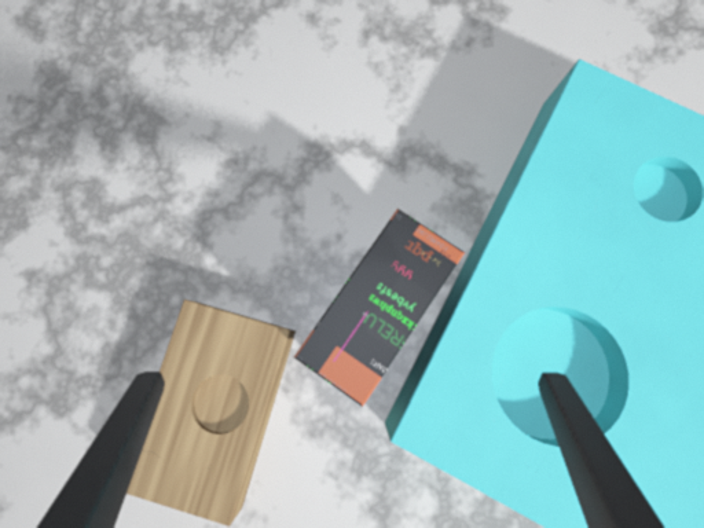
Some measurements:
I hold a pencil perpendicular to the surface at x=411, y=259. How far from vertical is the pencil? 0°
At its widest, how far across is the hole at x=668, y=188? 1.1 inches
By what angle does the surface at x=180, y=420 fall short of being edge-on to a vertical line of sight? 90°
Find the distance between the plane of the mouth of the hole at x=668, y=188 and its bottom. 0.4 inches
